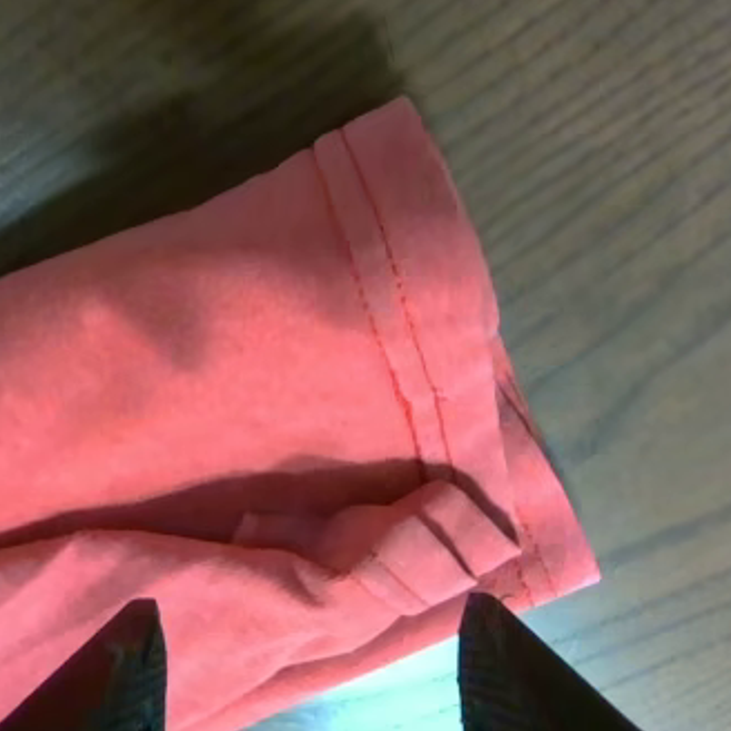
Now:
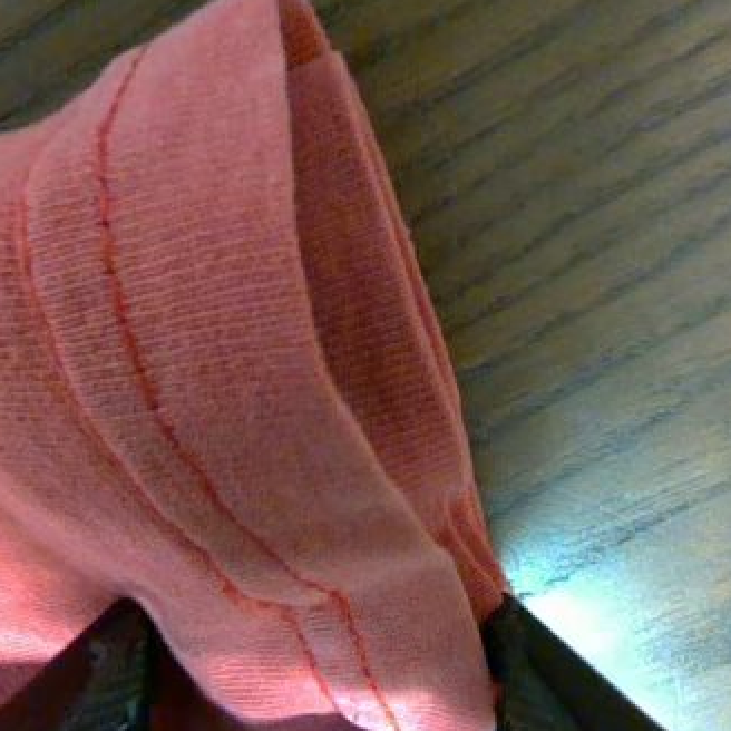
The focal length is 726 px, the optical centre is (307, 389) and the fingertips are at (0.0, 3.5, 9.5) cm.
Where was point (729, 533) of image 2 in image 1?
[587, 381]
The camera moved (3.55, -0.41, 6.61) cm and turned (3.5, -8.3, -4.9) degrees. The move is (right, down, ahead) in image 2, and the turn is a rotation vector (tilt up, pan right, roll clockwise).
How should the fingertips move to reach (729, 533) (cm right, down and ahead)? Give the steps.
Same point in image 1: (587, 381)
Lens distortion: small
Without the rotation = (587, 381) rotated by (-3.5, 8.3, 4.9) degrees = (714, 457)
Shift in y = 457 - 533 = -76 px
Pixels from centre = 457 - 389 = 68 px
Depth = (focal length * move down - pixels from centre * move ahead) / shift = (726 * (-0.41) - 68 * 6.61) / (-76) = (-297.66 - 449.48) / (-76) = -747.14 / (-76) = 9.8 cm
Right of the camera = (x - centre x) * depth / focal length = (729 - 307) * 9.8 / 726 = 5.7 cm
Down from the camera = (y - centre y) * depth / focal length = (533 - 389) * 9.8 / 726 = 1.9 cm
Offset = (right, down, depth) - fingertips = (5.7, 1.9, 9.8) - (0.0, 3.5, 9.5) = (5.7, -1.6, 0.3) cm
Between the fingers? no
